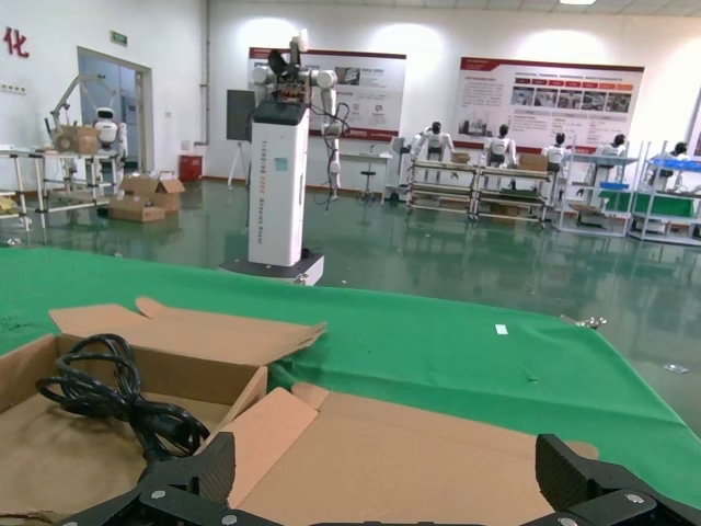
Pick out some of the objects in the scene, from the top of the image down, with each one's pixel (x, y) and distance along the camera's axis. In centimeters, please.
- green exit sign: [116, 37], 536.8 cm
- wall poster board: [371, 86], 648.1 cm
- wall poster board: [593, 104], 615.0 cm
- white robot: [280, 123], 241.5 cm
- brown cardboard box: [79, 139], 422.9 cm
- white robot: [437, 141], 615.1 cm
- white robot: [500, 151], 620.4 cm
- brown cardboard box: [535, 162], 604.5 cm
- red box: [191, 167], 673.7 cm
- brown cardboard box: [164, 194], 492.5 cm
- metal workbench: [454, 198], 622.6 cm
- metal workbench: [539, 201], 595.6 cm
- brown cardboard box: [135, 208], 456.7 cm
- brown cardboard box: [211, 366], 44.7 cm
- black power cable: [164, 431], 35.2 cm
- brown cardboard box: [310, 455], 36.2 cm

